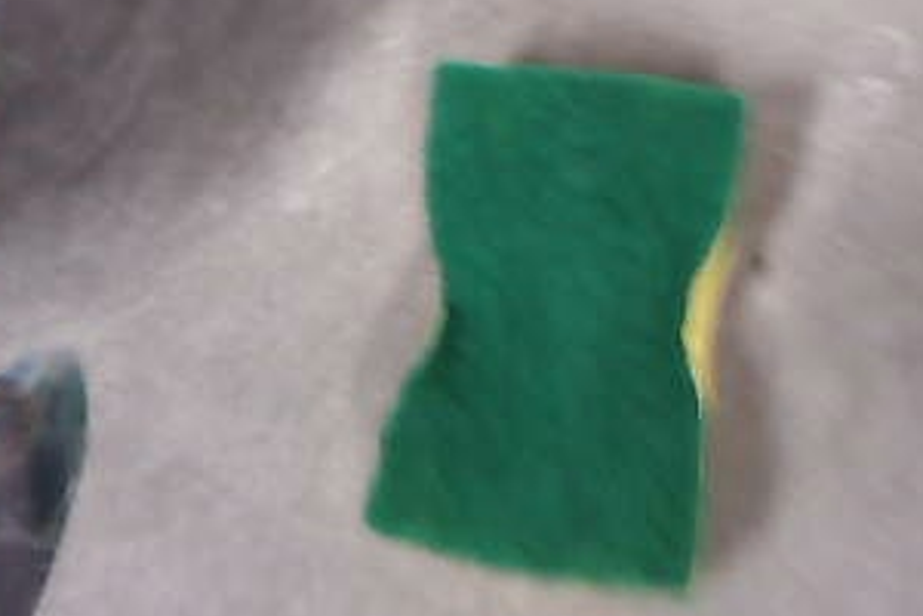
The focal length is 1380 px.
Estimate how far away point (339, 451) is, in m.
0.31
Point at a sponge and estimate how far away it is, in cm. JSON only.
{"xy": [543, 438], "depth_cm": 26.7}
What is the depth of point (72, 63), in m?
0.33
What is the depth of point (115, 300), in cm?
32.1
